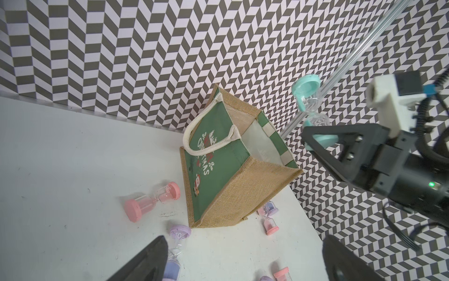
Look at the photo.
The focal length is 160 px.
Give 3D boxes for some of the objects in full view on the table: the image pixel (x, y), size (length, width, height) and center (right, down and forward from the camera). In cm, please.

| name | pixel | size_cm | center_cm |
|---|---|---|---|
| pink hourglass | [134, 209] | [10.3, 4.0, 3.8] | [-15.6, 12.6, 34.7] |

